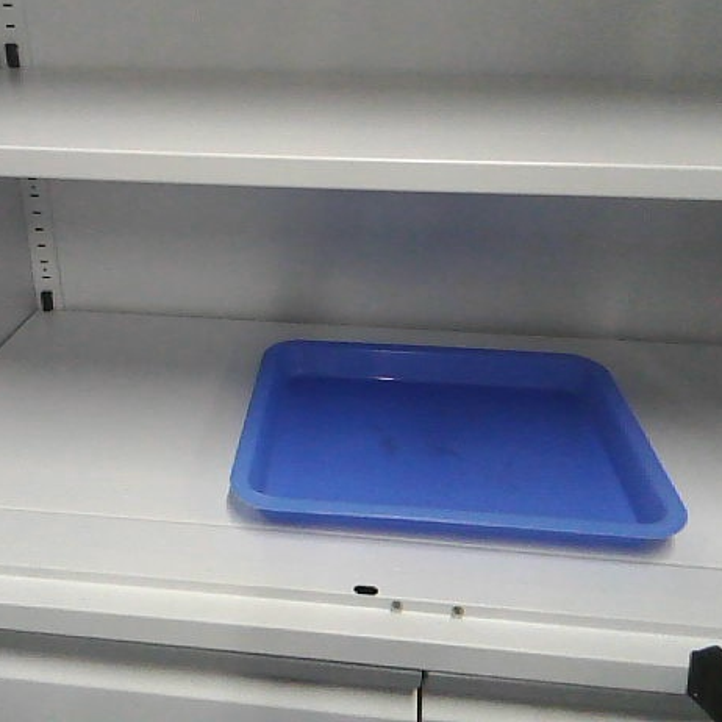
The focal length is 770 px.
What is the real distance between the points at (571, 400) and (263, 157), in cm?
43.0
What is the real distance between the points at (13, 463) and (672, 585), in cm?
51.8
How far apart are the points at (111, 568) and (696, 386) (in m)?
0.588
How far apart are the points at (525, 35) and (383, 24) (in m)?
0.141
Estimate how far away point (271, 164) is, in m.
0.474
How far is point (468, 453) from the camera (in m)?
0.661
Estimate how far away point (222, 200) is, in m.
0.867
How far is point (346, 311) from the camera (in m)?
0.907
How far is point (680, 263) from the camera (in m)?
0.833
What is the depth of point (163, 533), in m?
0.576
